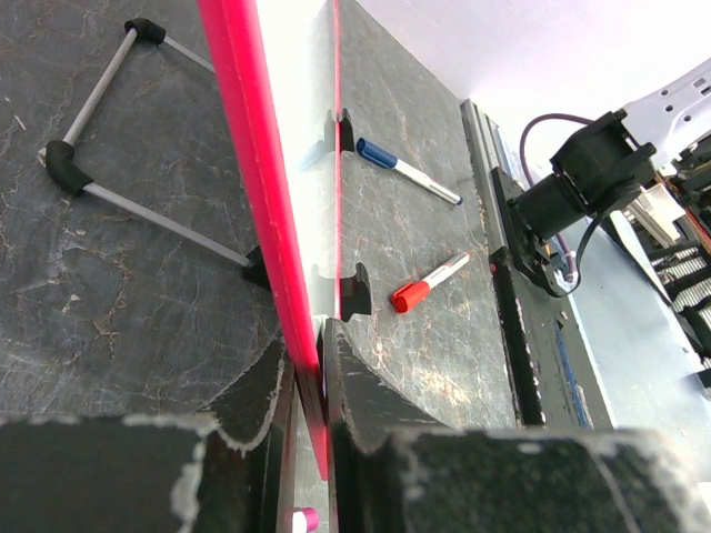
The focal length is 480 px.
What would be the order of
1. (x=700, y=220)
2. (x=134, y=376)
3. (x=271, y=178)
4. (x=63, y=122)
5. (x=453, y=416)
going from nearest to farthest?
(x=271, y=178)
(x=134, y=376)
(x=63, y=122)
(x=453, y=416)
(x=700, y=220)

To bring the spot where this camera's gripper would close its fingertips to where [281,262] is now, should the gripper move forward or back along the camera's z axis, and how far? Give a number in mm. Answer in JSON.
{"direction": "back", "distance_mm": 66}

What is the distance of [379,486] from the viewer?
0.112 feet

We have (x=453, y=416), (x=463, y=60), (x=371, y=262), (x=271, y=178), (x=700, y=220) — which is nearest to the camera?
(x=271, y=178)

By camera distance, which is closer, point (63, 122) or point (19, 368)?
point (19, 368)

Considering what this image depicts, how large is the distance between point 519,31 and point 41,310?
0.776 metres

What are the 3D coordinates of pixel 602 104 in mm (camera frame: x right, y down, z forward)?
(406, -267, 824)

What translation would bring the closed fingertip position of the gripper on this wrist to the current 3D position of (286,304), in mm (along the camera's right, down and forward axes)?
(0, -12, -58)

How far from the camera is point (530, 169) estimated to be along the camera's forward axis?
834mm

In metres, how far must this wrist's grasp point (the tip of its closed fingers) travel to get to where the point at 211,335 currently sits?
0.080

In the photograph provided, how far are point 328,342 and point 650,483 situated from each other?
3.68 inches

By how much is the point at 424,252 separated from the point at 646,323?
556 millimetres

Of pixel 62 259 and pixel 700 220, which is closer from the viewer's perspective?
pixel 62 259

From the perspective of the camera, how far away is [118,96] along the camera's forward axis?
0.249 metres

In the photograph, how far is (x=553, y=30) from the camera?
29.30 inches

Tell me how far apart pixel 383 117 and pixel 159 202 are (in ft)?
1.055

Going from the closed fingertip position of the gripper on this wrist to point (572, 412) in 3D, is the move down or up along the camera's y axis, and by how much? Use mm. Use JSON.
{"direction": "down", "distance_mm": 104}

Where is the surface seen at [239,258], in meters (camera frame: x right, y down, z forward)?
(-0.060, -0.004, 0.244)

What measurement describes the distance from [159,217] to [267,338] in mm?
78

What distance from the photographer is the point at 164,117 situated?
26.6cm

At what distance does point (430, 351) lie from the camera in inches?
12.64

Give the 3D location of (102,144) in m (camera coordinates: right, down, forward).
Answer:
(-0.123, -0.059, 0.224)

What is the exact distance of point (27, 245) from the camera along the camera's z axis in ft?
0.566

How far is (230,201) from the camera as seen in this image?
266mm

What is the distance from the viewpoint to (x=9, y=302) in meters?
0.158

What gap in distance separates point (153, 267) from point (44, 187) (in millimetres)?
55

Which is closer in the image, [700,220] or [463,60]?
[463,60]
